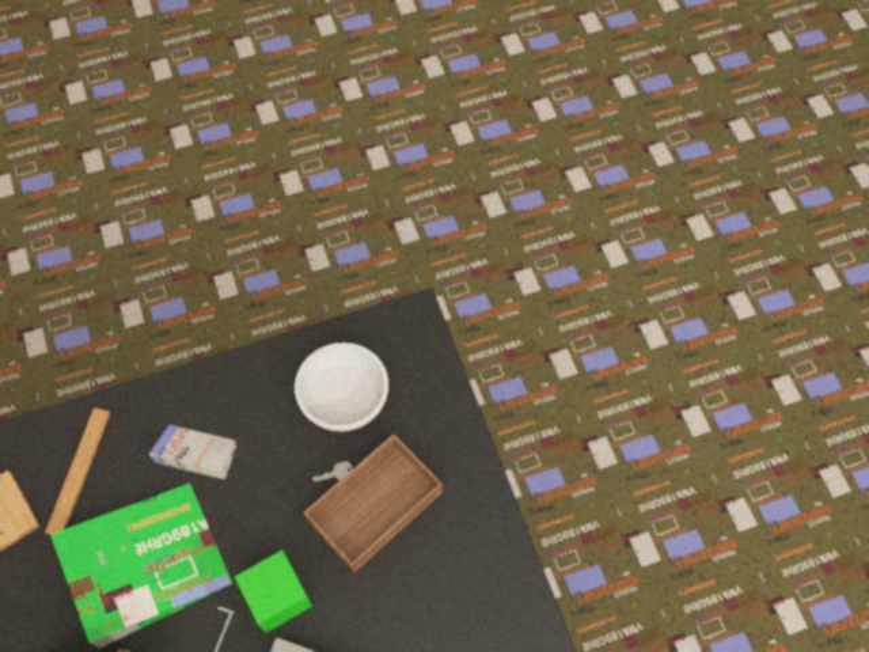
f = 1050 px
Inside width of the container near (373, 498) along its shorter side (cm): 7.3 centimetres
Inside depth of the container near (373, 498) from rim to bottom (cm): 2.8 centimetres
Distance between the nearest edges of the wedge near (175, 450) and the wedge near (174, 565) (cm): 1.4 centimetres
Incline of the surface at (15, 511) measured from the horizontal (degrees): 0 degrees
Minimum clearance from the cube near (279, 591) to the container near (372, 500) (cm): 4.3 centimetres
